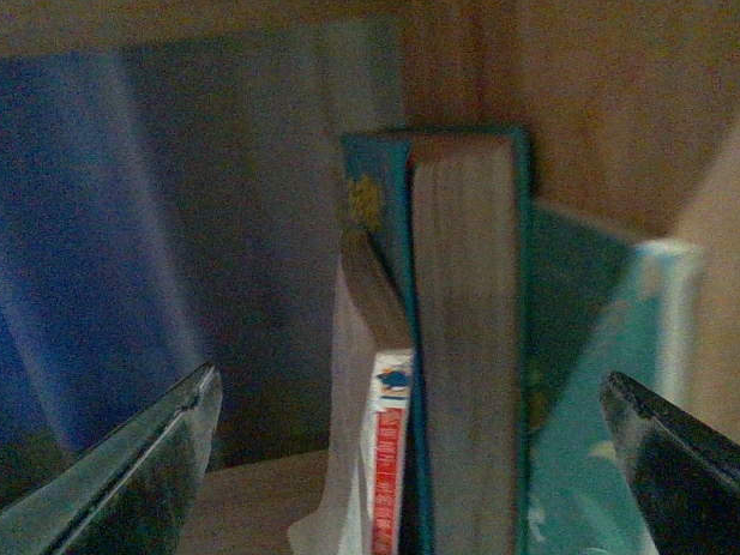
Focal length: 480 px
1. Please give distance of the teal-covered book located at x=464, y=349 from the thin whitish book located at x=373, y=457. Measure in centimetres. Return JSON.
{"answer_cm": 6.0}
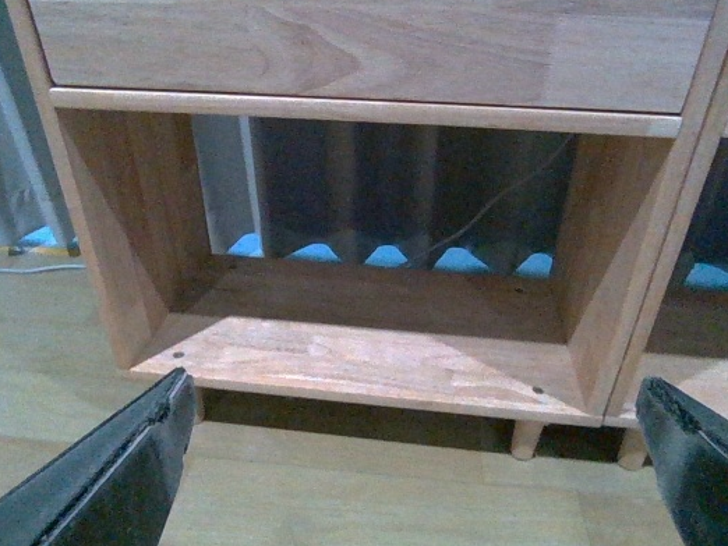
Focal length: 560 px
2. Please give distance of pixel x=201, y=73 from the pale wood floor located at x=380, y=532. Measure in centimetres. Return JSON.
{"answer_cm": 52.3}
